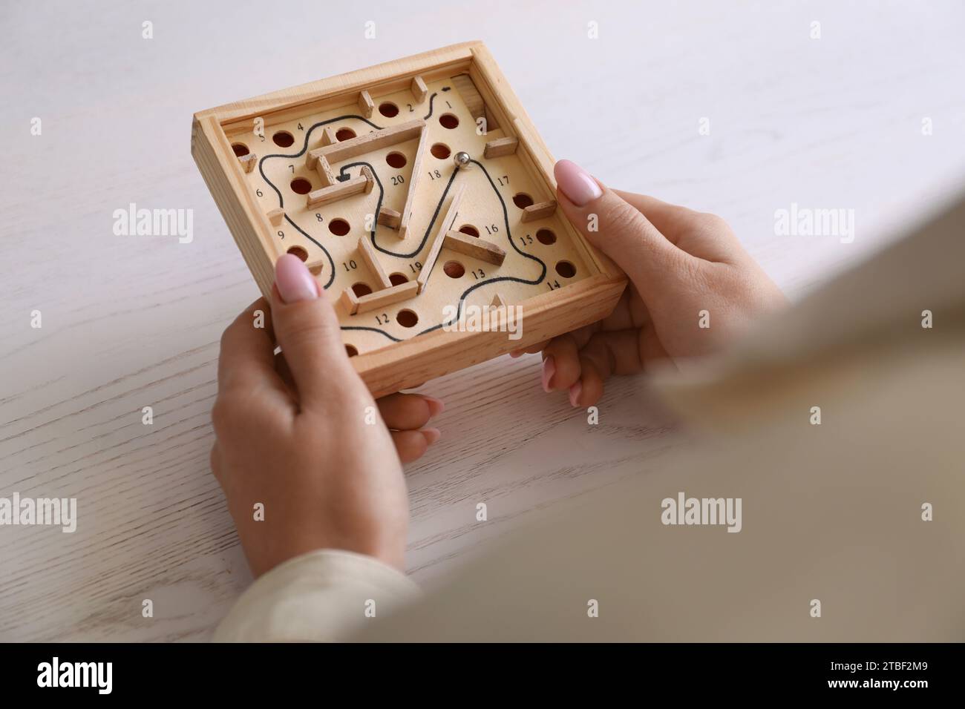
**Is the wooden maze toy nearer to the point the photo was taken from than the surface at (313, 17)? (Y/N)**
Y.

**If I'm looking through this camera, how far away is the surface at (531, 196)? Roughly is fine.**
Close to 50 centimeters.

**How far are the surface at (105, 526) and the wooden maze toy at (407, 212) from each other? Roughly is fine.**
Close to 15 centimeters.

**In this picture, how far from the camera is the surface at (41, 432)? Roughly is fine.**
Roughly 50 centimeters.

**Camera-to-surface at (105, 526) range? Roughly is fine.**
About 48 centimeters from the camera.

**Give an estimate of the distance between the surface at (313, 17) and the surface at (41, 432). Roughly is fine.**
About 23 centimeters.

